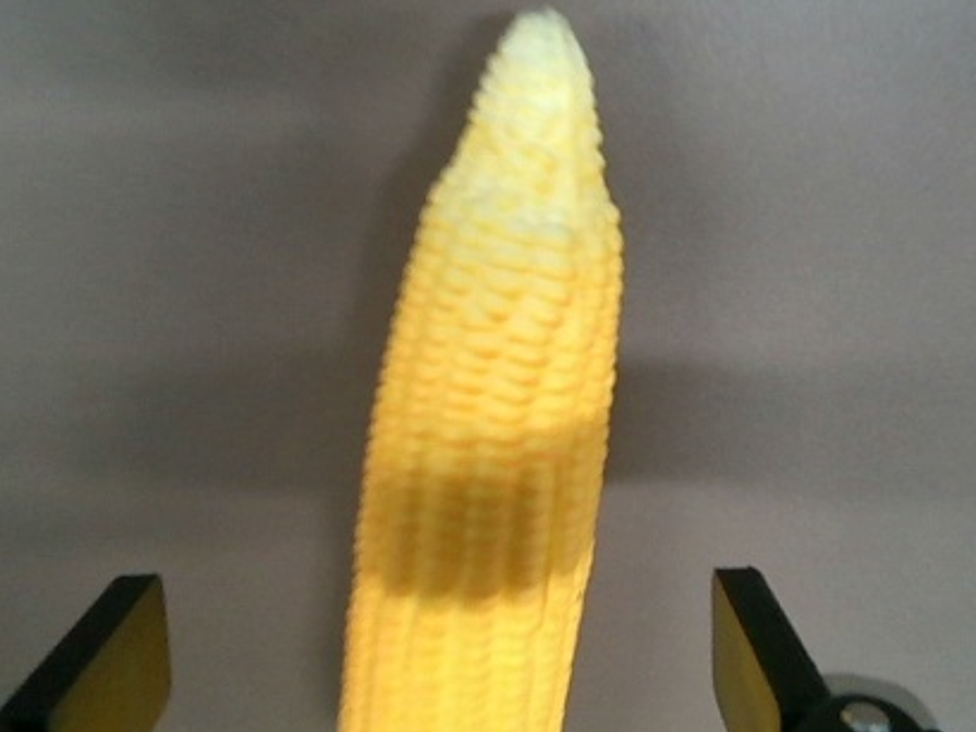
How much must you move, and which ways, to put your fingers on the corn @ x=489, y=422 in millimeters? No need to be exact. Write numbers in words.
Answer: Right: eight millimetres, up: thirty-three millimetres, back: eleven millimetres.
